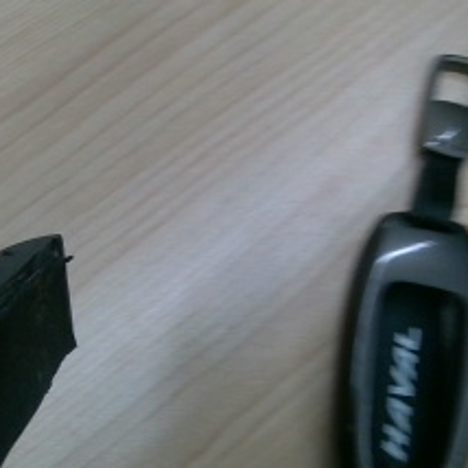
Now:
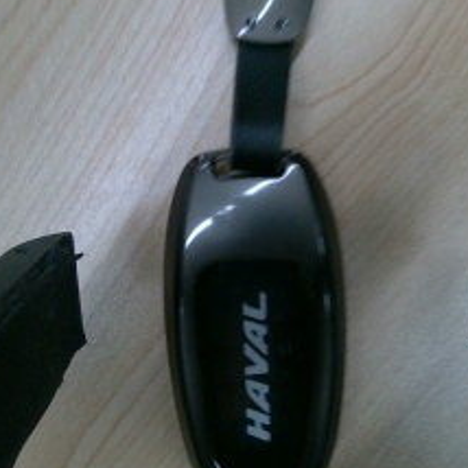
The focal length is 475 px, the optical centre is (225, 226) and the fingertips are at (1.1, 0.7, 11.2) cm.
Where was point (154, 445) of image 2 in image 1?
[288, 450]
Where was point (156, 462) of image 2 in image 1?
out of view
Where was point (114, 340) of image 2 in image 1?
[280, 345]
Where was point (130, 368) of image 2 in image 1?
[286, 372]
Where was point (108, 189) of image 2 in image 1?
[307, 229]
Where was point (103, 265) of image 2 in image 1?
[288, 283]
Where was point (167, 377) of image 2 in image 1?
[320, 385]
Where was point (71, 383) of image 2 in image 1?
[219, 378]
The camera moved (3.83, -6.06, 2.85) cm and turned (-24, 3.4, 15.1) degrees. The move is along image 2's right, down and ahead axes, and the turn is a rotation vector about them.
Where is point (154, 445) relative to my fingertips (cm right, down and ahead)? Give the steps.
Match in image 1: (288, 450)
Lens distortion: small
Corrected for the turn = (288, 450) rotated by (24, -3.4, -15.1) degrees = (281, 220)
Shift in y = 220 - 445 = -225 px
Pixels from centre = 220 - 226 = -6 px
Depth = (focal length × move down - pixels from centre × move ahead) / shift = (475 × (-6.06) - (-6) × 2.85) / (-225) = (-2878.5 - (-17.1)) / (-225) = -2861.4 / (-225) = 12.7 cm
Right of the camera = (x - centre x) × depth / focal length = (154 - 225) × 12.7 / 475 = -1.9 cm
Down from the camera = (y - centre y) × depth / focal length = (445 - 226) × 12.7 / 475 = 5.9 cm
From the fingertips = (right, down, depth) - fingertips = (-1.9, 5.9, 12.7) - (1.1, 0.7, 11.2) = (-3.0, 5.2, 1.5) cm
Would the fingertips close on that exact spot? no
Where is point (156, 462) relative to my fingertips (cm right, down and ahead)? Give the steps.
Match in image 1: out of view, so can't triangulate
Depth by eye ≈ 12.8 cm
Right of the camera = (x - centre x) × depth / focal length = (156 - 225) × 12.8 / 475 = -1.9 cm
Down from the camera = (y - centre y) × depth / focal length = (462 - 226) × 12.8 / 475 = 6.4 cm
From the fingertips = (right, down, depth) - fingertips = (-1.9, 6.4, 12.8) - (1.1, 0.7, 11.2) = (-3.0, 5.7, 1.6) cm
Would the fingertips close on that exact spot? no
